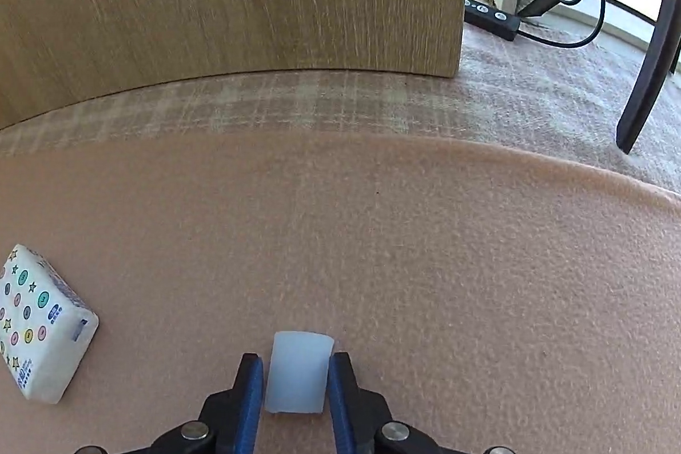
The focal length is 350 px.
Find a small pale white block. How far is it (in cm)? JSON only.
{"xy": [297, 383], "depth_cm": 11.9}
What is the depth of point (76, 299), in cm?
14.9
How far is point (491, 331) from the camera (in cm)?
11.9
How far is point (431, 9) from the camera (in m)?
0.131
